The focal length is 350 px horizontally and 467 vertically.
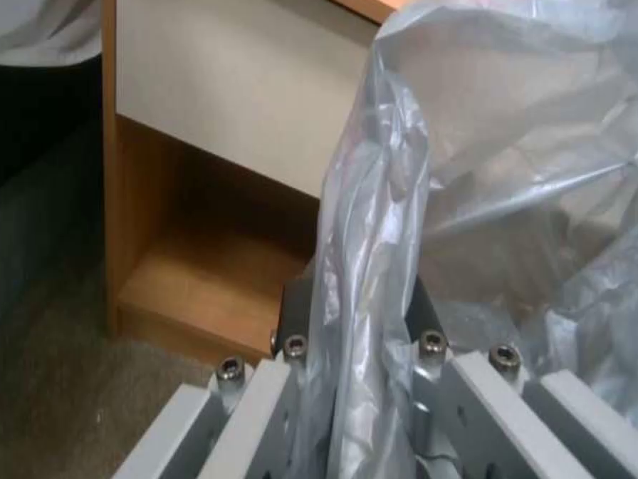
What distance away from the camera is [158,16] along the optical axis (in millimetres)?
320

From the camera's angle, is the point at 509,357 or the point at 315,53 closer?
the point at 509,357

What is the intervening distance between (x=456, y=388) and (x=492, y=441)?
0.014 metres

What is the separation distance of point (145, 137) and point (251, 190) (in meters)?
0.288

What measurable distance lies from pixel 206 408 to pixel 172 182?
546 mm

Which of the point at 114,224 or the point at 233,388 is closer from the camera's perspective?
the point at 233,388

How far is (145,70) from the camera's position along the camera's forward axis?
0.342m

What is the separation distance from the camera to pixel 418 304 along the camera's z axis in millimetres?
111

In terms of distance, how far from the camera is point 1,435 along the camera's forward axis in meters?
0.392

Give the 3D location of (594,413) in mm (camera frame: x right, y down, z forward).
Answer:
(59, 28, 73)

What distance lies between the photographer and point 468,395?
8.2 centimetres

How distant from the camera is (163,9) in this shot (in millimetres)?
316

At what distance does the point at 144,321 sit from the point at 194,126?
9.82 inches

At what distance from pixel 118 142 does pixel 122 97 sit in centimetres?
4.4

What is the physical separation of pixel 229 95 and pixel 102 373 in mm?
341

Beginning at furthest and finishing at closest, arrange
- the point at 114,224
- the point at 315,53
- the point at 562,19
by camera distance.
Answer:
1. the point at 114,224
2. the point at 315,53
3. the point at 562,19

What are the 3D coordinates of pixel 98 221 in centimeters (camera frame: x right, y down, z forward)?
(-38.8, -2.4, 60.6)

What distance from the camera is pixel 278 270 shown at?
620mm

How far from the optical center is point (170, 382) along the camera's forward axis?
0.491 meters

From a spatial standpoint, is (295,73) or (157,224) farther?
(157,224)

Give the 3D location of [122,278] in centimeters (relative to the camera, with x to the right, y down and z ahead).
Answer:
(-27.3, 4.1, 48.0)

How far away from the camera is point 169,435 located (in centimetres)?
7.6

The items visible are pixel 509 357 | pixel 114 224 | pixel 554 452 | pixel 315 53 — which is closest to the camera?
pixel 554 452
